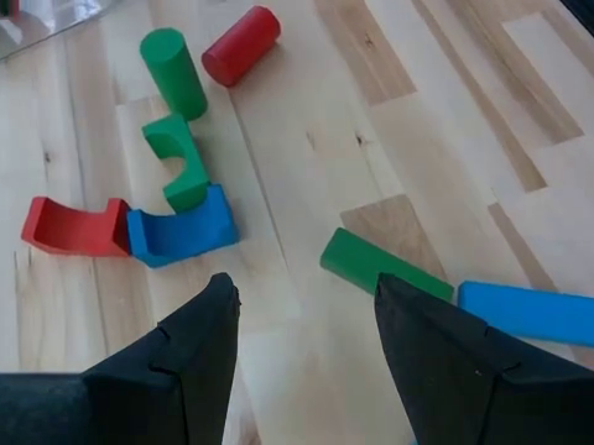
The gap between the jaw tips and the green arch at <191, 158> is about 17.0 cm.
From the end effector fingertips to the red arch at <72, 229> it is 20.9 cm.
The blue arch at <183, 229> is positioned to the gripper's left.
Counting only the direction the gripper points, the blue arch at <183, 229> is ahead of the jaw tips by 14.4 cm.
